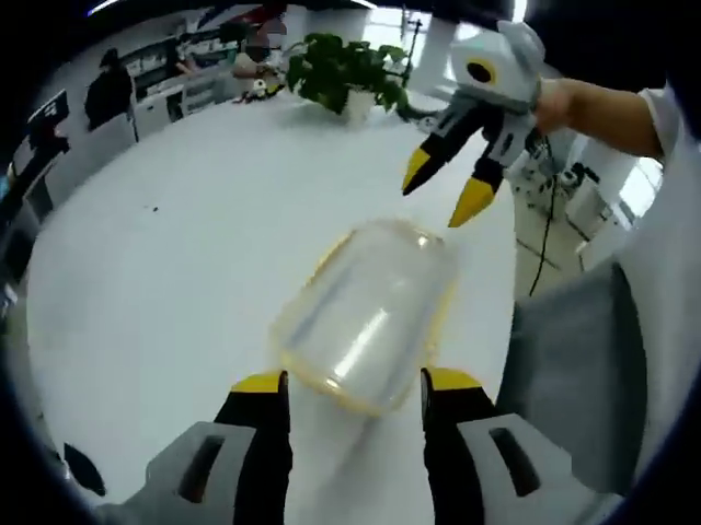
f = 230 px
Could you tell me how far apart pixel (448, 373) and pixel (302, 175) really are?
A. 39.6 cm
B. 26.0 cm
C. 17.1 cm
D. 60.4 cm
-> A
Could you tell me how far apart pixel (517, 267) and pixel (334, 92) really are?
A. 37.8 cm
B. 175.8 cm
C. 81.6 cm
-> B
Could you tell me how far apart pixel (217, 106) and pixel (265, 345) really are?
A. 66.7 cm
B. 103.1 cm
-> B
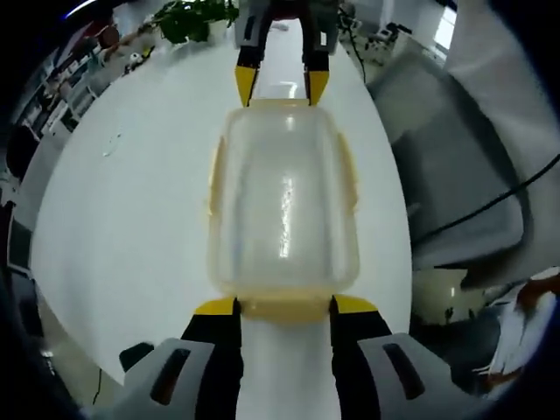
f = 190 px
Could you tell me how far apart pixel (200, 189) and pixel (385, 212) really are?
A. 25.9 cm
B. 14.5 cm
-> A
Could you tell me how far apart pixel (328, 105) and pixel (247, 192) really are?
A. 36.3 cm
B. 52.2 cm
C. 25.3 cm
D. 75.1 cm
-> C
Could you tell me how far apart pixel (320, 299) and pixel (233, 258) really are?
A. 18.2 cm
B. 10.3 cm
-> B
